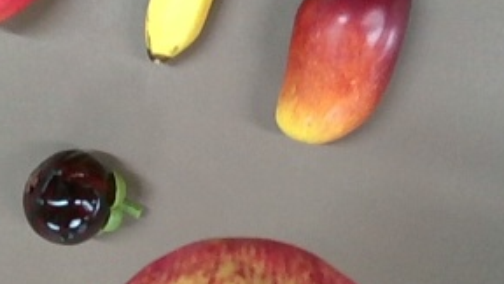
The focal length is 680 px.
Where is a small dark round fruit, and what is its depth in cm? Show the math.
Pixel: (74, 198)
Edge pixels: (31, 222), (116, 173)
Apparent size = sqrt((116 - 31)**2 + (222 - 173)**2) = 98 px
Real size ~ 6.2 cm
Depth = focal length * real size / apparent size = 680 * 6.2 / 98 = 43.0 cm
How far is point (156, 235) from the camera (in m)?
0.484
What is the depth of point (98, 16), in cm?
45.2
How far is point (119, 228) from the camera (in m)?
0.484
